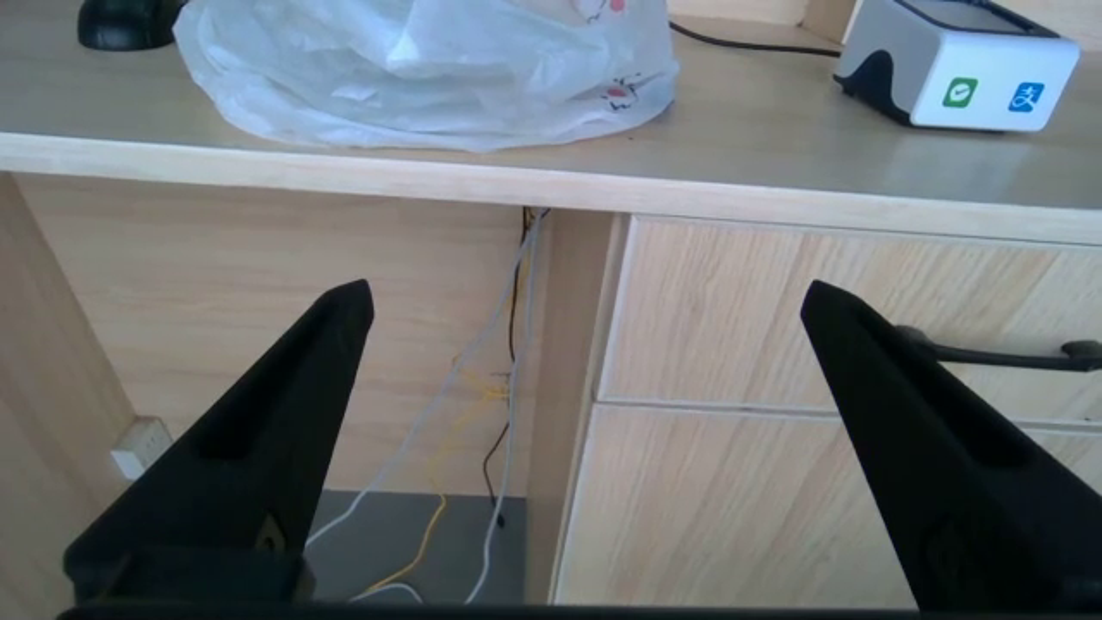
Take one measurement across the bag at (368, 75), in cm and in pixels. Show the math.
True size ≈ 24.9 cm
Opposite edges: (193, 75), (674, 75)
Size in pixels = 674 − 193 = 481 px
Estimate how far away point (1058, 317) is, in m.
0.311
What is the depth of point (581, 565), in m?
0.487
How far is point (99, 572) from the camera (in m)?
0.060
